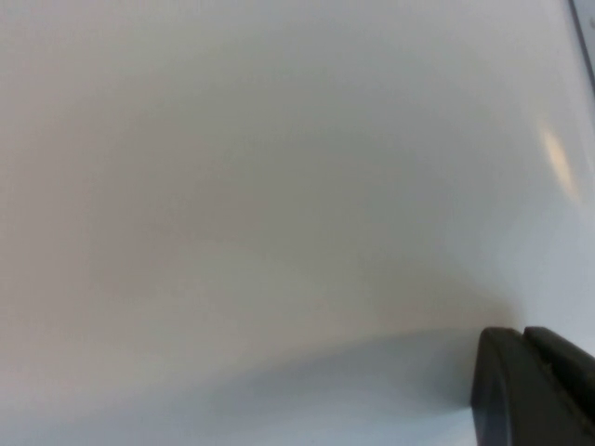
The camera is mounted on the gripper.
From the viewpoint of this photo, the spot at pixel [435, 382] is 11.8cm away.
The spot at pixel [369, 347] has a depth from the camera of 11.6cm.
Relative to the camera, the spot at pixel [407, 290] sits at a depth of 11.7cm.
